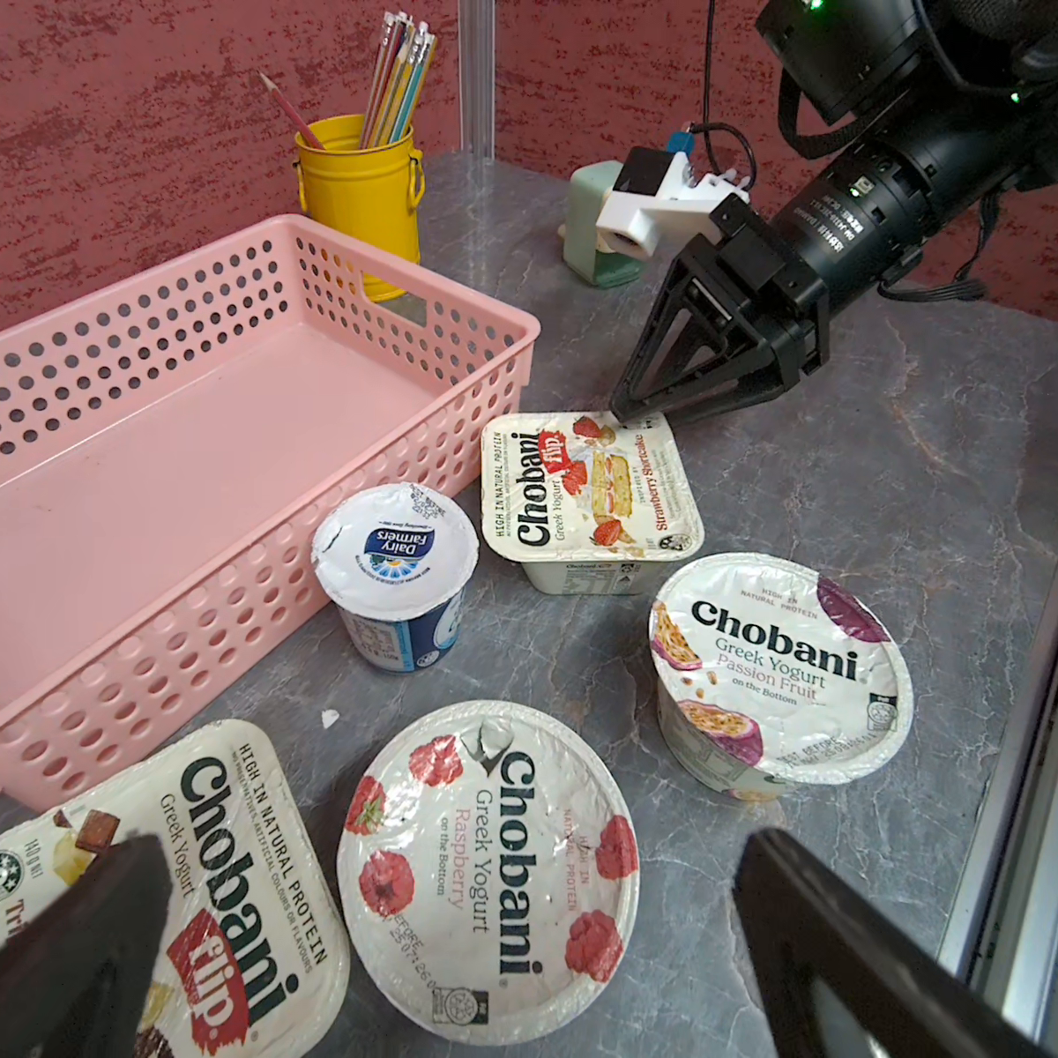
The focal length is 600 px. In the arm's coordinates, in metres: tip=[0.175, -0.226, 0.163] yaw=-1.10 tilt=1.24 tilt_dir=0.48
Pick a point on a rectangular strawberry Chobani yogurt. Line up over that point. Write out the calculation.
Rectangular strawberry Chobani yogurt: at (592, 516)
Spot straight below the gripper: (464, 982)
Error right in the image ~ 0.068 m
Error up in the image ~ 0.187 m
Image right, in the arm's axes = (cos(yaw), sin(yaw)) = (cos(-1.10), sin(-1.10)) = (0.454, -0.891)
Image up, in the arm's axes = (-sin(yaw), cos(yaw)) = (0.891, 0.454)
Move = error right * image right + error up * image up = 0.068 * (0.454, -0.891) + 0.187 * (0.891, 0.454) = (0.197, 0.024) m
New position = tip + move = (0.175, -0.226) + (0.197, 0.024) = (0.372, -0.202) m
Length of the move = sqrt(0.197**2 + 0.024**2) = 0.198 m
Lined up before the move (within 0.02 m)? 0.198 >= 0.02, so no
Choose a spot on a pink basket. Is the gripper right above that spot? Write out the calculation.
Pink basket: at (50, 509)
Spot straight below the gripper: (464, 982)
Error right in the image ~ -0.259 m
Error up in the image ~ 0.238 m
Image right, in the arm's axes = (cos(yaw), sin(yaw)) = (cos(-1.10), sin(-1.10)) = (0.454, -0.891)
Image up, in the arm's axes = (-sin(yaw), cos(yaw)) = (0.891, 0.454)
Move = error right * image right + error up * image up = -0.259 * (0.454, -0.891) + 0.238 * (0.891, 0.454) = (0.094, 0.339) m
New position = tip + move = (0.175, -0.226) + (0.094, 0.339) = (0.269, 0.113) m
Length of the move = sqrt(0.094**2 + 0.339**2) = 0.352 m
Lined up (within 0.02 m)? 0.352 >= 0.02, so no
